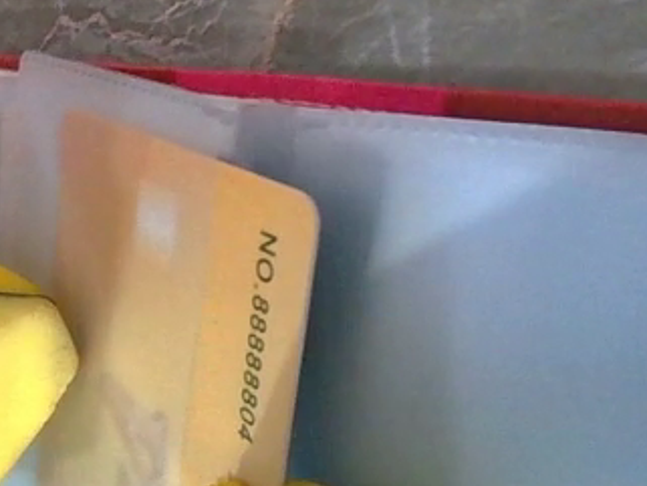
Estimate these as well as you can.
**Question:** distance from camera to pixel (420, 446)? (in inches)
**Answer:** approximately 3.4 inches

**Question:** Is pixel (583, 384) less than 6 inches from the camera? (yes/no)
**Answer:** yes

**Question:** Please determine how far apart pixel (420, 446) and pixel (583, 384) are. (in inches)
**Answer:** approximately 0.8 inches

